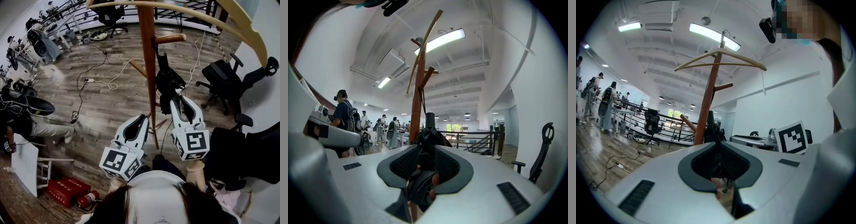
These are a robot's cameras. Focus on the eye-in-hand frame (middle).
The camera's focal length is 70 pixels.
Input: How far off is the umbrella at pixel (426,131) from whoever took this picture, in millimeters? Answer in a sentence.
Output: The umbrella at pixel (426,131) lies at roughly 170 millimeters from the camera.
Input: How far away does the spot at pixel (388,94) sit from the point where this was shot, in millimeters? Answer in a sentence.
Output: The z-distance from the camera to the spot at pixel (388,94) is 4133 millimeters.
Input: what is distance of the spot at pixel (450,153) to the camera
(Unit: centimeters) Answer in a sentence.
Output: In this image, the depth of the spot at pixel (450,153) is roughly 7.5 centimeters.
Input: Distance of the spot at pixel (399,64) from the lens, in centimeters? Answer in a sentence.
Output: From the viewpoint of this photo, the spot at pixel (399,64) is 160.4 centimeters away.
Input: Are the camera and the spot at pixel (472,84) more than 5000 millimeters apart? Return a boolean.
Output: False
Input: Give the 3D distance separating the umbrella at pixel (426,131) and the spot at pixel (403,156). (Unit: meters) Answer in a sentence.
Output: In the real scene, the umbrella at pixel (426,131) and the spot at pixel (403,156) are separated by 0.104 meters, point to point.
